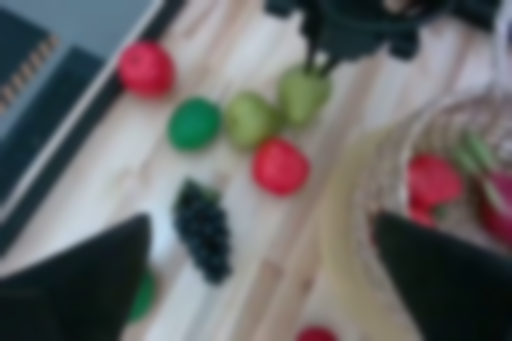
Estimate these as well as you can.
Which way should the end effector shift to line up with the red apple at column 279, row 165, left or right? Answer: Right.
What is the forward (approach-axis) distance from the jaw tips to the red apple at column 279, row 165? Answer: About 29.0 centimetres.
